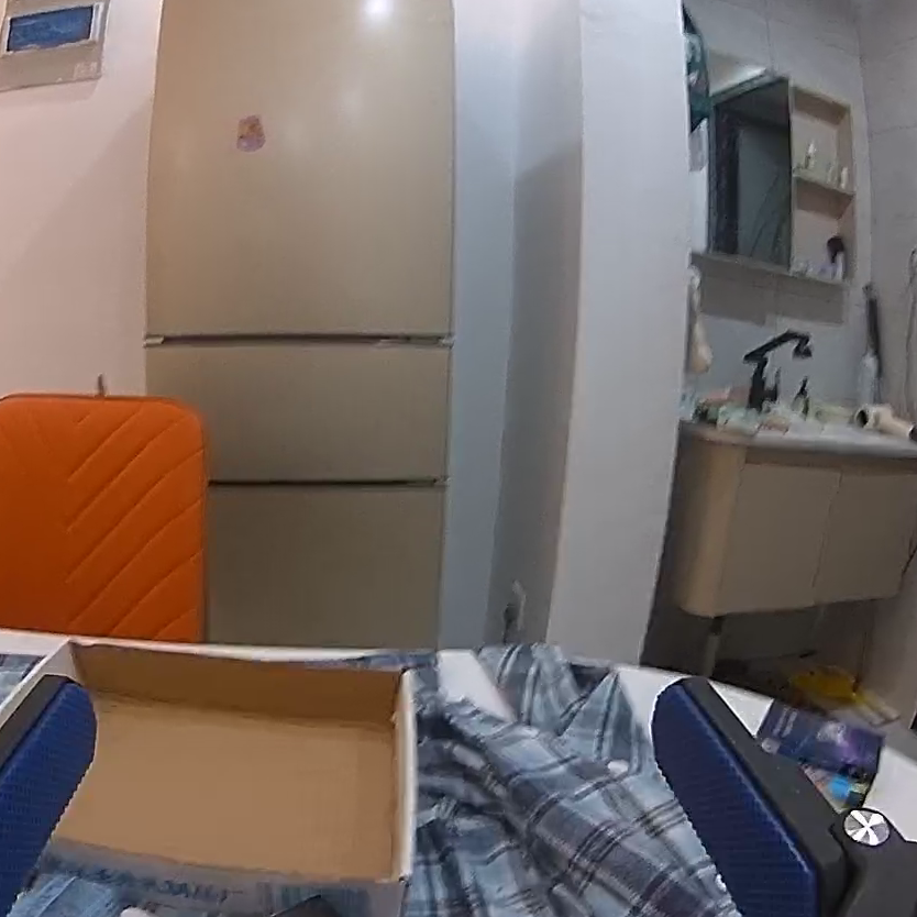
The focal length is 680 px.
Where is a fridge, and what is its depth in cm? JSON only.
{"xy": [305, 58], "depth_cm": 96.1}
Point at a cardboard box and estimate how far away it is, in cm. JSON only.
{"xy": [238, 788], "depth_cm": 35.4}
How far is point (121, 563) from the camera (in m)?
0.703
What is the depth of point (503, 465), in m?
1.655
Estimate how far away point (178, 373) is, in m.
1.075
